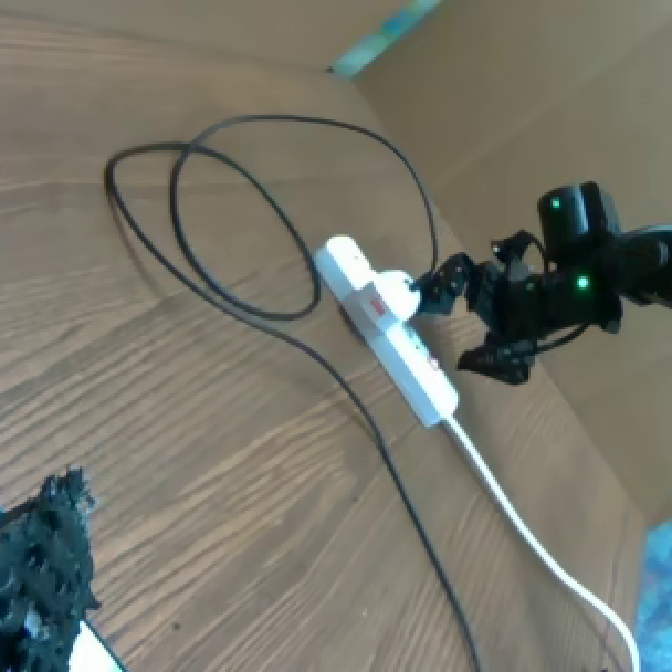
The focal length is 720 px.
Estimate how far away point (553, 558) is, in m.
0.760
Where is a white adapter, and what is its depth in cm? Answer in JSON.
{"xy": [379, 297], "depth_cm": 66.8}
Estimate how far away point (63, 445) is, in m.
0.385
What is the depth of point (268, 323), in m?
0.591
